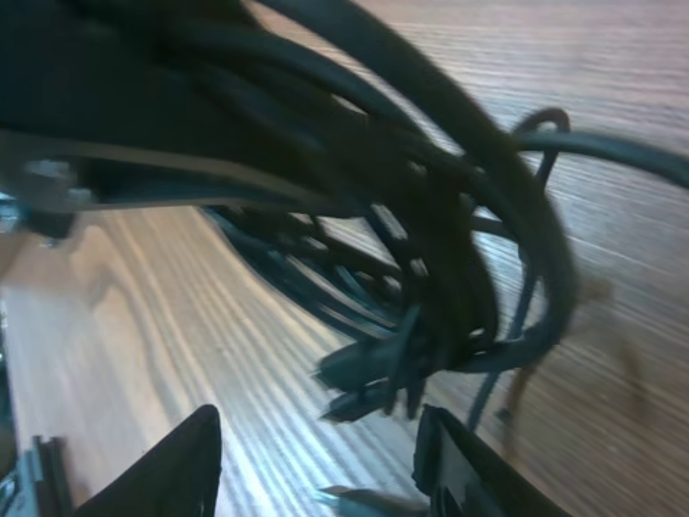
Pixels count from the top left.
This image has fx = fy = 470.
The camera sees the surface at [620, 448] at a depth of 14.2 cm.
The segment joining the surface at [104, 216] and the surface at [531, 365] has a length of 45.1 cm.
The camera is separated from the surface at [65, 315] by 44.7 cm.
